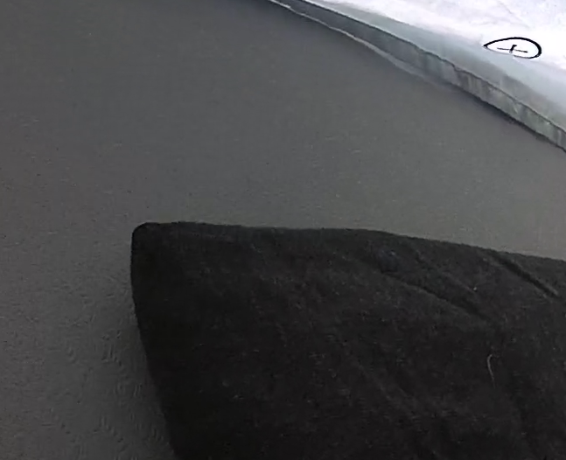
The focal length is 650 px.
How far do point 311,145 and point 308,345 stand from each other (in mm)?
115

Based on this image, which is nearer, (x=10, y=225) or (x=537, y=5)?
(x=10, y=225)

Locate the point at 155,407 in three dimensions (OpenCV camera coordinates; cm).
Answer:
(-3.5, 4.6, 16.6)

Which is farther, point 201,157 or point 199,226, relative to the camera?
point 201,157

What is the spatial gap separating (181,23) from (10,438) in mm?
174

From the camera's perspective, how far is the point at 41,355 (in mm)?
158

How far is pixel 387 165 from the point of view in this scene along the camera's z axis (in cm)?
27.2

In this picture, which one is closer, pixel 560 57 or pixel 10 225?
pixel 10 225

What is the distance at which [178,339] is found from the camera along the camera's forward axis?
15.6cm

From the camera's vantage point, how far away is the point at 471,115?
0.333m

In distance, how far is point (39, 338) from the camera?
16.1 cm

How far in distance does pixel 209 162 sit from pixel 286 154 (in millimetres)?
34

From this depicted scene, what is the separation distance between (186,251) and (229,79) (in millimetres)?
100

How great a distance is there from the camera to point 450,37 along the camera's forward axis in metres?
0.292

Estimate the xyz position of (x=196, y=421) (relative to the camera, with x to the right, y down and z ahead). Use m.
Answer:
(-0.020, 0.042, 0.141)

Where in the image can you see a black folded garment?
(405, 393)

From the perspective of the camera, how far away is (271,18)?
28.5 centimetres

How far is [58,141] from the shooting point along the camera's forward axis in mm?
195
